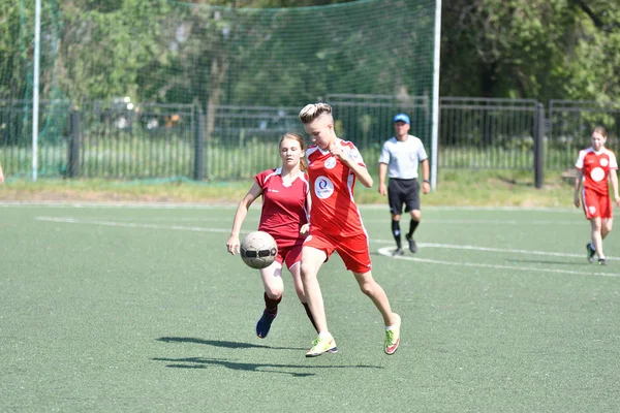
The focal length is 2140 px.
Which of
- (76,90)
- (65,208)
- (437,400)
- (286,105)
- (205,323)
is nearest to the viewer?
(437,400)

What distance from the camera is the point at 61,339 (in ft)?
52.7

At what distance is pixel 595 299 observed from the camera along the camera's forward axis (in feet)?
69.9

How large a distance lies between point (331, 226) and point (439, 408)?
285 cm

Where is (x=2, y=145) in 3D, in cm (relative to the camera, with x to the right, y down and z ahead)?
(-736, -147, 5116)

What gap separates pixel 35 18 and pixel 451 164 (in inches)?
520

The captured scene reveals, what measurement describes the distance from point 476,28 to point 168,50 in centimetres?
1890

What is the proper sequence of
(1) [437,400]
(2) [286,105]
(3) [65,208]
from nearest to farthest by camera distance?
(1) [437,400] → (3) [65,208] → (2) [286,105]

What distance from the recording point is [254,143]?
5797 cm

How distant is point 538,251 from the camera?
3070 cm

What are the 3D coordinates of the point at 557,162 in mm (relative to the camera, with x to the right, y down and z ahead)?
(6881, -1221, 59437)

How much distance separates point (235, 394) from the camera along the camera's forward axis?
12641mm

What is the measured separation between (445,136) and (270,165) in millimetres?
5191

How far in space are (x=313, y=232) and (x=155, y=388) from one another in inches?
93.8

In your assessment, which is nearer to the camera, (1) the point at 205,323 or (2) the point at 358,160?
(2) the point at 358,160

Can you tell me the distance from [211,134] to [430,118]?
595cm

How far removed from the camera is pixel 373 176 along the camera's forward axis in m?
56.3

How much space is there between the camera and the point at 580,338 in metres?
16.9

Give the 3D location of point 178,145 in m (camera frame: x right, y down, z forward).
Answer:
(-3.44, -1.61, 55.81)

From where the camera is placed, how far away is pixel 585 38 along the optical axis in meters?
76.5

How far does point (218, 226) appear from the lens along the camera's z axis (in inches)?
1467

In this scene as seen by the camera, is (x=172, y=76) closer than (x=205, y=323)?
No

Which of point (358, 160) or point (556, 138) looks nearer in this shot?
point (358, 160)
